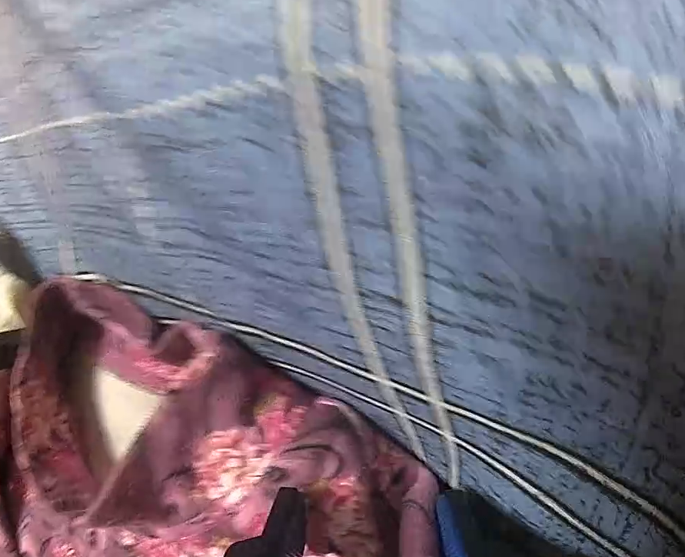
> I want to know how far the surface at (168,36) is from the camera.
Approximately 8 centimetres
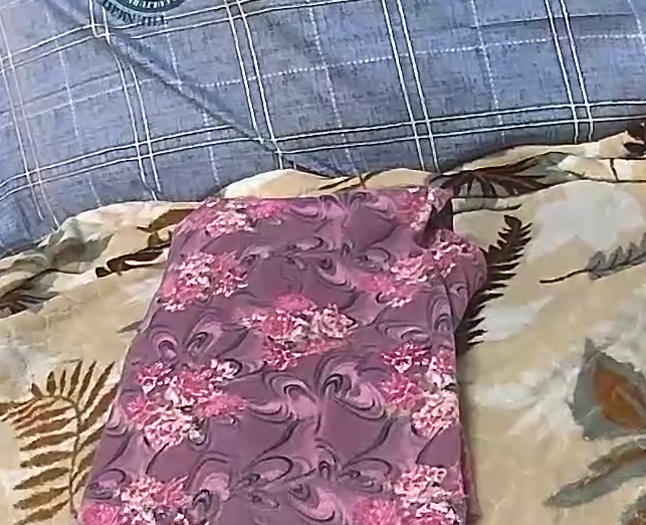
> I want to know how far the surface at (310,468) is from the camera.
Approximately 29 centimetres
